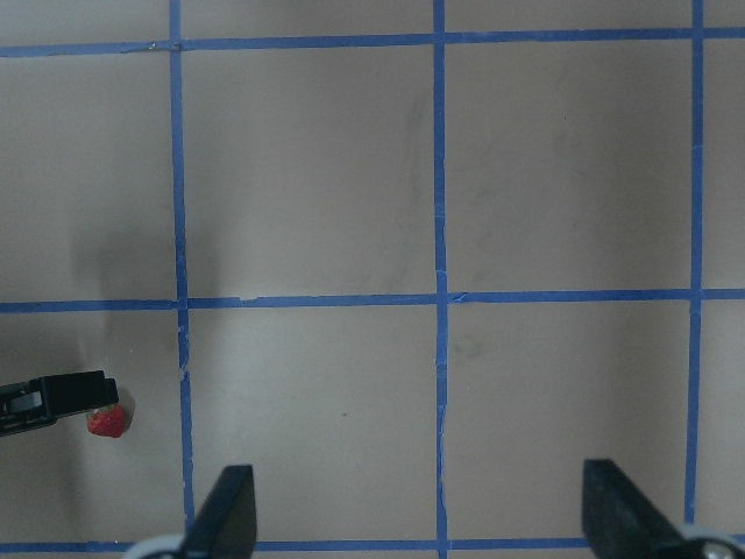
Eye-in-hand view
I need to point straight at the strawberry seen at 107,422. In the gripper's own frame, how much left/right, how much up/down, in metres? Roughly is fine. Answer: left: 0.26 m; down: 0.10 m
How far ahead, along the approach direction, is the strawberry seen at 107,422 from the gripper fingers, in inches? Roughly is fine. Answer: 12 in
